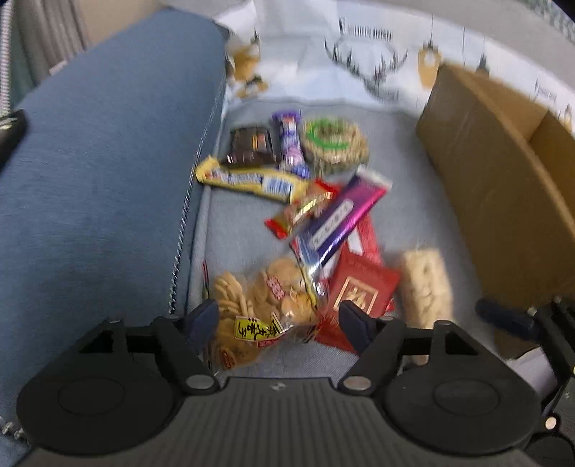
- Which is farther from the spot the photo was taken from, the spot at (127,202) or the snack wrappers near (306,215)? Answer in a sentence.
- The snack wrappers near (306,215) are farther.
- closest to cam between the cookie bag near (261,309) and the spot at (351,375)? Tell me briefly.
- the spot at (351,375)
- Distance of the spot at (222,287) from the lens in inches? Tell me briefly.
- Around 7.2 in.
